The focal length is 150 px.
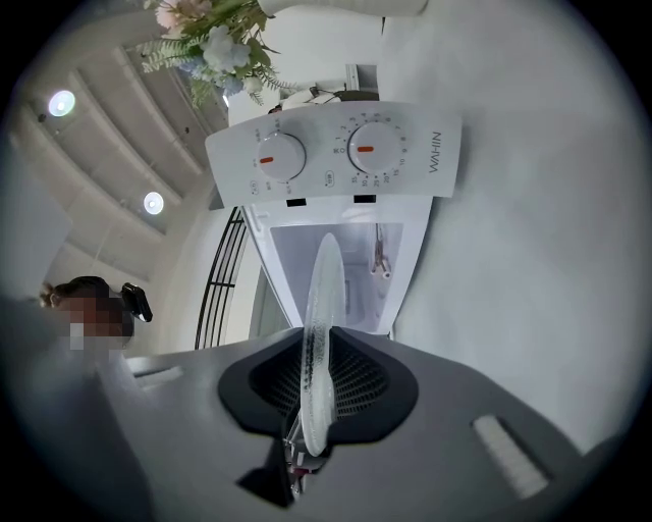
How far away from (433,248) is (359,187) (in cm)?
16.2

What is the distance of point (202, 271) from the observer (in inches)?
109.69

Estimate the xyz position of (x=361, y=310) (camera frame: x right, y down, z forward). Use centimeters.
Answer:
(9.7, 15.0, 39.8)

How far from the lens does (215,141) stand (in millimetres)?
104

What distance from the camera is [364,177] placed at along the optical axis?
0.12m

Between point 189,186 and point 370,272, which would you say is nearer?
point 370,272

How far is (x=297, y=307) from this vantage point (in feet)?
0.98

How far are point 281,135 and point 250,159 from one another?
4.2 centimetres

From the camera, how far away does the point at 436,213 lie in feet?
0.61

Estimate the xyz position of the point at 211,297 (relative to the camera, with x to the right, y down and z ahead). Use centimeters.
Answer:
(-226.3, 83.1, 258.3)

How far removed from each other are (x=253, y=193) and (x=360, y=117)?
0.377ft

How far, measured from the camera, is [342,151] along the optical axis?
0.358 feet

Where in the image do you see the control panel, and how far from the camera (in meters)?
(336, 153), 0.110 meters

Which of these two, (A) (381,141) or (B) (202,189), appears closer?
(A) (381,141)

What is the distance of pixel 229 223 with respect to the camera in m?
3.19

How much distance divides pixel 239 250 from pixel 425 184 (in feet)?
11.03

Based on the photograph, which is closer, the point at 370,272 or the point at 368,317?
the point at 368,317

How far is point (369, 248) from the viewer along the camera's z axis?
485 millimetres
